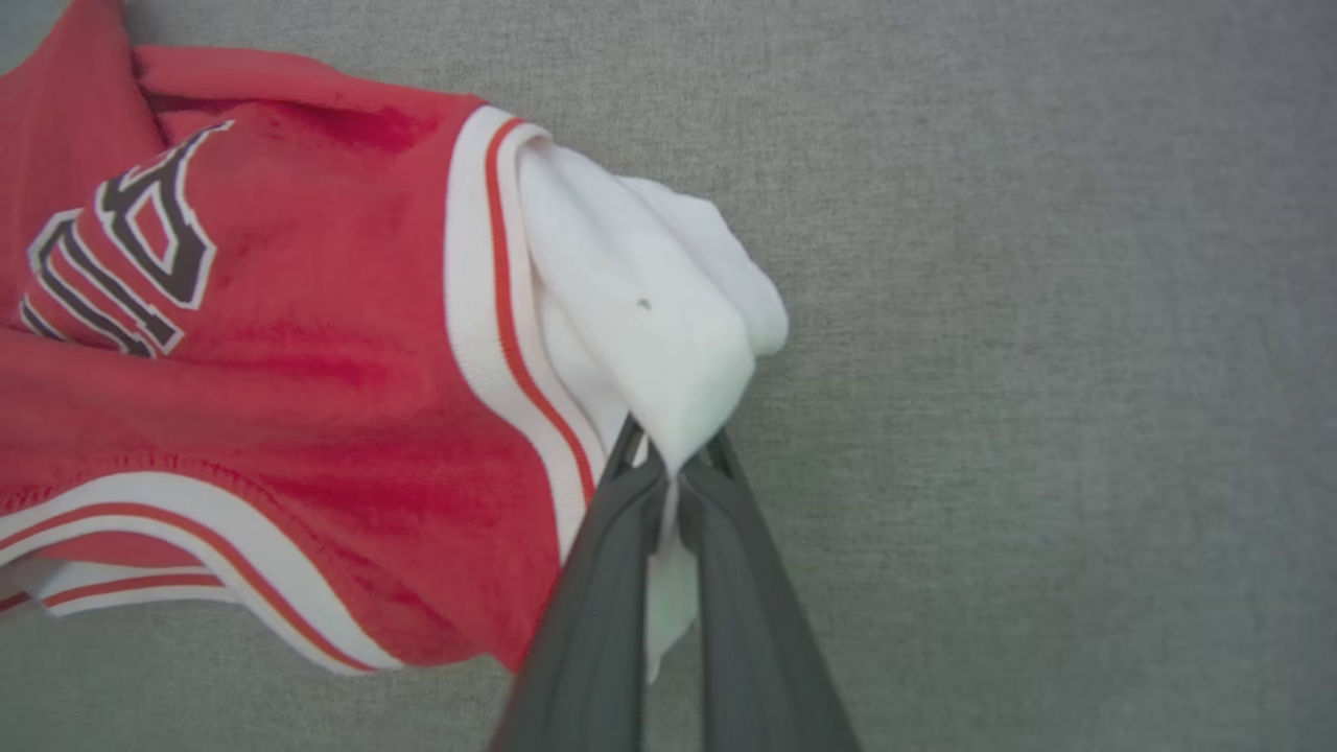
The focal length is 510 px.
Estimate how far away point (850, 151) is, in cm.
15.1
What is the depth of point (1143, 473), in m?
0.13
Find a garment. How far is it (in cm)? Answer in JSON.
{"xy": [322, 382], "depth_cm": 12.0}
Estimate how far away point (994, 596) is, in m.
0.13
